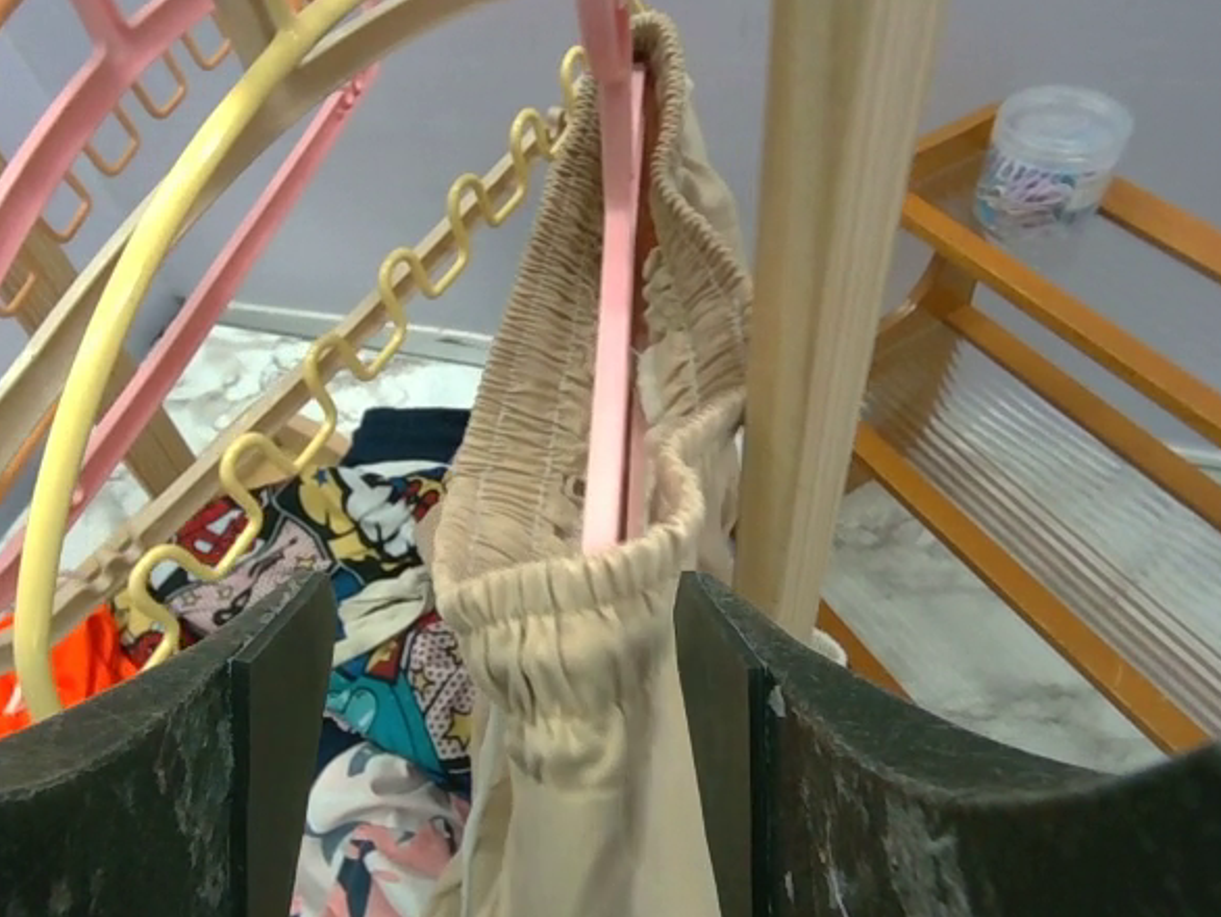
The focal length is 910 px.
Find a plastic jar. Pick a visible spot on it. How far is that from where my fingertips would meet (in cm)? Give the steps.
Where the fingertips would meet: at (508, 591), depth ≈ 14.9 cm
Plastic jar: at (1051, 153), depth ≈ 43.0 cm
Ahead = object depth - fingertip depth = 43.0 - 14.9 = 28.1 cm
Right of the fingertips ≈ 25.1 cm
Down from the fingertips ≈ -17.4 cm
Distance = √(ahead² + right² + down²) = √(28.1² + 25.1² + (-17.4)²) = 41.5 cm
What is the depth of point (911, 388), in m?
0.652
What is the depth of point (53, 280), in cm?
58.3
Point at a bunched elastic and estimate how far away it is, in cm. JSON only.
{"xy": [501, 607], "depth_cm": 16.7}
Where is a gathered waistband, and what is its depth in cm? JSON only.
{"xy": [582, 659], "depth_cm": 15.7}
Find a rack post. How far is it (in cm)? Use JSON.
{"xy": [838, 286], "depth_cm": 19.3}
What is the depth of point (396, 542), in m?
0.633
